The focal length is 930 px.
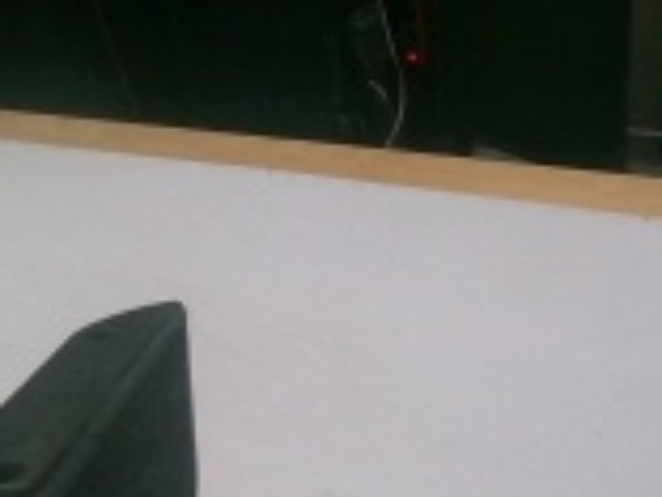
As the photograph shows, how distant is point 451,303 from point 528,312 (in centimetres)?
3.0

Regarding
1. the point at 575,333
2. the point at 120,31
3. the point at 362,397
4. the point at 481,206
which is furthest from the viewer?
the point at 120,31

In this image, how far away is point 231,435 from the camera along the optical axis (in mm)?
286

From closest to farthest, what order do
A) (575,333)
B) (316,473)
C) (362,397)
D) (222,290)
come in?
(316,473)
(362,397)
(575,333)
(222,290)

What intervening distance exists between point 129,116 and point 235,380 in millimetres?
1534

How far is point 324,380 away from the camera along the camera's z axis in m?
0.309

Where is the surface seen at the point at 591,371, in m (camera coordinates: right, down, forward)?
(0.086, 0.041, 0.298)

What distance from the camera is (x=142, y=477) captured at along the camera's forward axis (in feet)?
0.263

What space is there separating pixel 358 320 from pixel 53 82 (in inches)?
57.26

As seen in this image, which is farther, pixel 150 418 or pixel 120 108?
pixel 120 108

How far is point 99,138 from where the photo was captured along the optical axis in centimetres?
66.7

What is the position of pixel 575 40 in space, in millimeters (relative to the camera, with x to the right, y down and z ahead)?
(565, -478, 2120)

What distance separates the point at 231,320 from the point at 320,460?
0.097 m

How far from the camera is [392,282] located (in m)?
0.370

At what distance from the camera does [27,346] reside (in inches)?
13.82

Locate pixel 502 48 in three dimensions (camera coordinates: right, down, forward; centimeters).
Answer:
(42.1, -48.2, 224.8)

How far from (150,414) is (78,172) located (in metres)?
0.470

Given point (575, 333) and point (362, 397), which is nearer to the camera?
point (362, 397)

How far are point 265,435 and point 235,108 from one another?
1529 mm

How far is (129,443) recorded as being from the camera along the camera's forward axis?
0.077 metres

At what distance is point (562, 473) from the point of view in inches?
9.93

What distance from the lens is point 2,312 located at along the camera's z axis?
0.381 m
